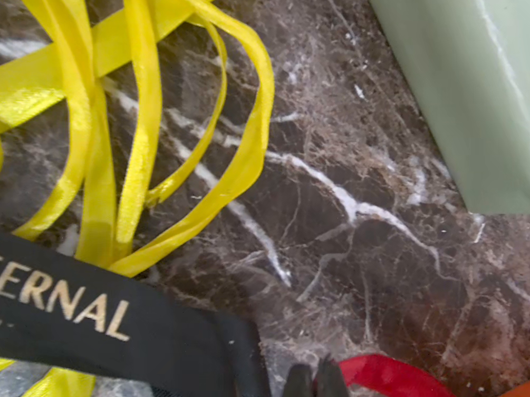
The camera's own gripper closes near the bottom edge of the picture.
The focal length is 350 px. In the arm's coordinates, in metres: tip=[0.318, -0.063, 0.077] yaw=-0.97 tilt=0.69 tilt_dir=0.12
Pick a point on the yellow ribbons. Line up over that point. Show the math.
Yellow ribbons: pixel (85, 32)
Where the gripper would land: (258, 323)
Offset right in the image: about -0.070 m
Offset up in the image: about 0.106 m
Image right, in the arm's axes = (cos(yaw), sin(yaw)) = (cos(-0.97), sin(-0.97)) = (0.565, -0.825)
Image up, in the arm's axes = (-sin(yaw), cos(yaw)) = (0.825, 0.565)
Move = offset right * image right + offset up * image up = -0.070 * (0.565, -0.825) + 0.106 * (0.825, 0.565) = (0.048, 0.118) m
New position = tip + move = (0.318, -0.063) + (0.048, 0.118) = (0.366, 0.055) m
Length of the move = sqrt(0.048^2 + 0.118^2) = 0.127 m
Lined up before moving (within 0.02 m)? 0.127 >= 0.02, so no
